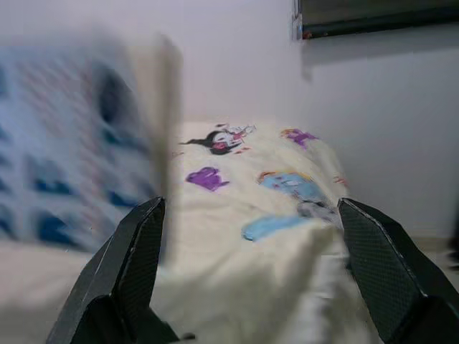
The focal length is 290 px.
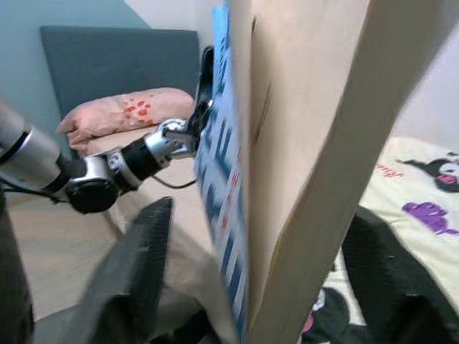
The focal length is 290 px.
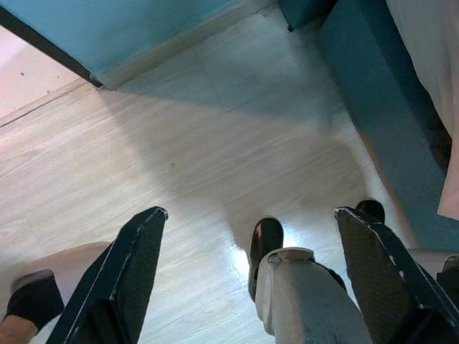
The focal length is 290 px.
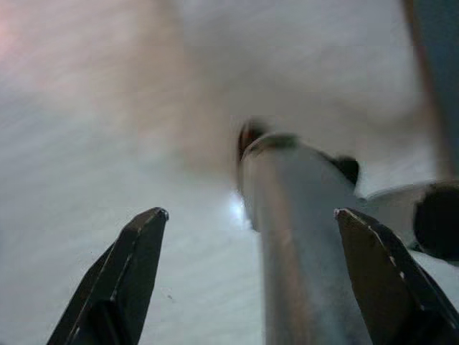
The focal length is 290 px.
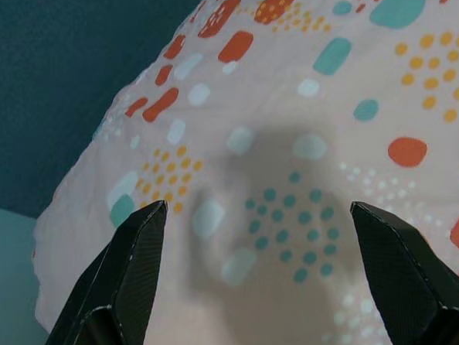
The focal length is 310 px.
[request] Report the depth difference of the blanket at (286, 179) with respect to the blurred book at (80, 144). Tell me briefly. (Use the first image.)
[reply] The blanket at (286, 179) sits 516 mm further back.
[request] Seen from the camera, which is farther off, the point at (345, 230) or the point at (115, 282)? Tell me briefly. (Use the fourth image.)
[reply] It would be the point at (345, 230).
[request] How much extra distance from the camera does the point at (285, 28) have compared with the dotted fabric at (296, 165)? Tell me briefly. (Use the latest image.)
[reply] 35 mm.
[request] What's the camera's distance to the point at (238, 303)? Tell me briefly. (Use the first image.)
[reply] Around 308 mm.
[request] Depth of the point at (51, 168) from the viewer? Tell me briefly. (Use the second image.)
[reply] Somewhere near 361 mm.
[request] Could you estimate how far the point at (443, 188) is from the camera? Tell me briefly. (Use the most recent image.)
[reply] 183 mm or so.
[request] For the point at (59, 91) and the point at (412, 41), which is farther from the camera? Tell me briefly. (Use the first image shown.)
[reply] I think the point at (412, 41).
